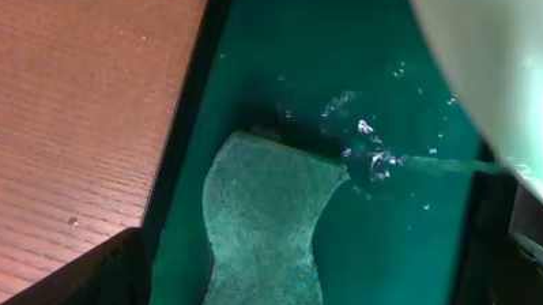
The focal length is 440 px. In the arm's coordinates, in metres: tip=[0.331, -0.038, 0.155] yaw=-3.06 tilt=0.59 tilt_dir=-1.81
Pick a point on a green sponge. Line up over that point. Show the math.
Green sponge: pixel (271, 233)
Where the gripper would land: (263, 187)
Offset right in the image: about 0.005 m
Offset up in the image: about -0.023 m
Image right, in the arm's axes = (cos(yaw), sin(yaw)) = (cos(-3.06), sin(-3.06)) = (-0.997, -0.082)
Image up, in the arm's axes = (-sin(yaw), cos(yaw)) = (0.082, -0.997)
Move = offset right * image right + offset up * image up = 0.005 * (-0.997, -0.082) + (-0.023) * (0.082, -0.997) = (-0.007, 0.023) m
Goal = tip + move = (0.331, -0.038) + (-0.007, 0.023) = (0.324, -0.015) m
Distance to move = sqrt((-0.007)^2 + 0.023^2) = 0.024 m
Lined up before the move (within 0.02 m)? 0.024 >= 0.02, so no
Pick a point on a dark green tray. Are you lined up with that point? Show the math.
Dark green tray: pixel (195, 110)
Where the gripper would land: (263, 187)
Offset right in the image: about -0.038 m
Offset up in the image: about 0.040 m
Image right, in the arm's axes = (cos(yaw), sin(yaw)) = (cos(-3.06), sin(-3.06)) = (-0.997, -0.082)
Image up, in the arm's axes = (-sin(yaw), cos(yaw)) = (0.082, -0.997)
Move = offset right * image right + offset up * image up = -0.038 * (-0.997, -0.082) + 0.040 * (0.082, -0.997) = (0.041, -0.037) m
Goal = tip + move = (0.331, -0.038) + (0.041, -0.037) = (0.372, -0.075) m
Distance to move = sqrt(0.041^2 + (-0.037)^2) = 0.055 m
Lined up (within 0.02 m)? 0.055 >= 0.02, so no
